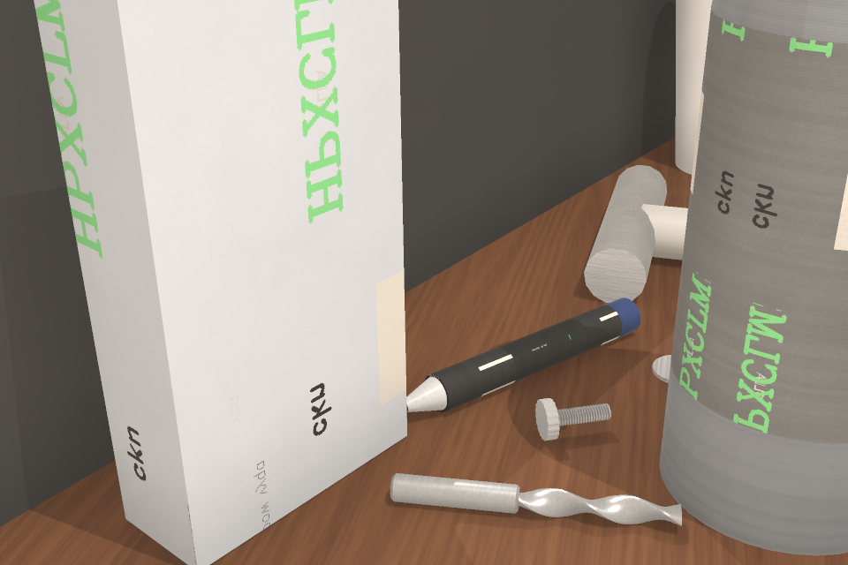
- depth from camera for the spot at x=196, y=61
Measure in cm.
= 24.0
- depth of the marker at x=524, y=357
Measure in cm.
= 37.8
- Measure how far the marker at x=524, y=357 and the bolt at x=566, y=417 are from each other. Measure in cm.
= 3.7
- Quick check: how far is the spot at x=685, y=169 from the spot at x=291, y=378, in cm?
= 36.3
